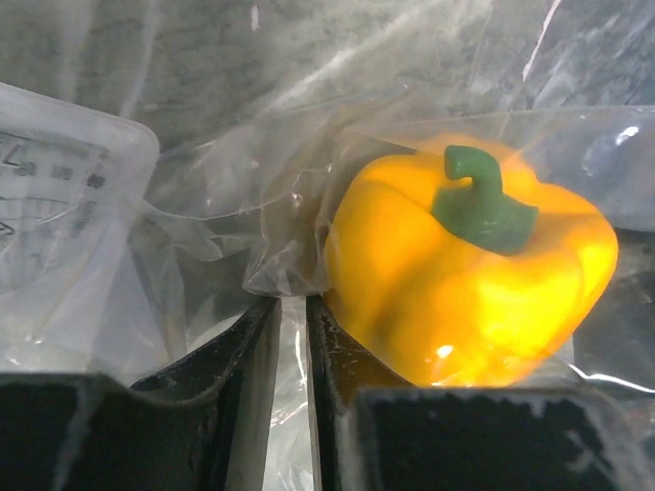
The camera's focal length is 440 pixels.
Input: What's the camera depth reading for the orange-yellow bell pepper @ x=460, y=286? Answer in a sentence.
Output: The orange-yellow bell pepper @ x=460, y=286 appears at a camera distance of 97 mm.
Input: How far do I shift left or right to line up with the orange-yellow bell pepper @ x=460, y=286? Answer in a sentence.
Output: Measured left/right from the fingertips, the orange-yellow bell pepper @ x=460, y=286 sits 40 mm to the right.
